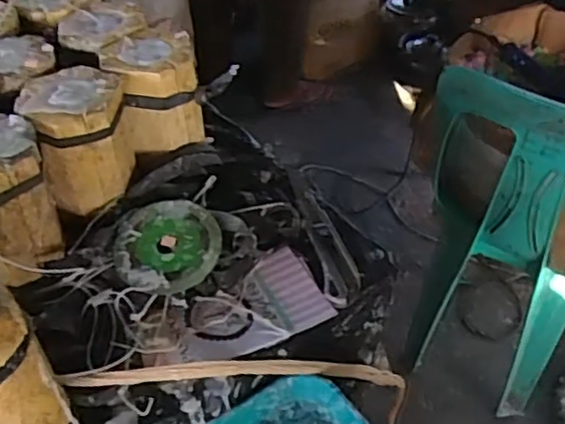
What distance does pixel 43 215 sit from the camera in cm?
54.4

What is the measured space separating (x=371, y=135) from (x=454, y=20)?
1.731 ft

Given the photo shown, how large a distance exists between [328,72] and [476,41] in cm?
91.0

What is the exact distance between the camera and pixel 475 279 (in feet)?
4.948

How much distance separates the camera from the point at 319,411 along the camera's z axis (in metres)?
0.565

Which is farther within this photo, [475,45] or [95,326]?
[475,45]

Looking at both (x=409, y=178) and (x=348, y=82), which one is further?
(x=348, y=82)

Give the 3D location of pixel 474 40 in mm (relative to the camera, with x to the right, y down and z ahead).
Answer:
(349, -312, 1190)

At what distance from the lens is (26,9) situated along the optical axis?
70.1 cm

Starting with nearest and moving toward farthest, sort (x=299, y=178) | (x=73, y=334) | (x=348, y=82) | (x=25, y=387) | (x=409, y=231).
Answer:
(x=25, y=387) < (x=73, y=334) < (x=299, y=178) < (x=409, y=231) < (x=348, y=82)

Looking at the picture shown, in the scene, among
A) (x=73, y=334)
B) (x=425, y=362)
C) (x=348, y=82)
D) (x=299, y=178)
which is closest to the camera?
(x=73, y=334)

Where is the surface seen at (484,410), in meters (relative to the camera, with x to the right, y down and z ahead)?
(0.400, 0.393, 1.317)

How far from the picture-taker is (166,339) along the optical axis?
1.822 ft

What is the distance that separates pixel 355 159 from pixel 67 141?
1325 millimetres

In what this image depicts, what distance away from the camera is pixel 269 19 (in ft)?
6.341

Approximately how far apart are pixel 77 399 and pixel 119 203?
18.3cm

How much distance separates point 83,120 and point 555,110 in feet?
2.022

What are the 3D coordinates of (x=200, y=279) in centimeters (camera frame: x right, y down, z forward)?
(-7.0, 5.7, 56.2)

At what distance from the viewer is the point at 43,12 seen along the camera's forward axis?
2.257 feet

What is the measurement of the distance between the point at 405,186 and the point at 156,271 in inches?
46.25

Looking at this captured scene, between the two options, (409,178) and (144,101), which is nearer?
(144,101)

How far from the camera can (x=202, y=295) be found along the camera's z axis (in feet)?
1.927

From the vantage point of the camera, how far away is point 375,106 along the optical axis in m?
1.975
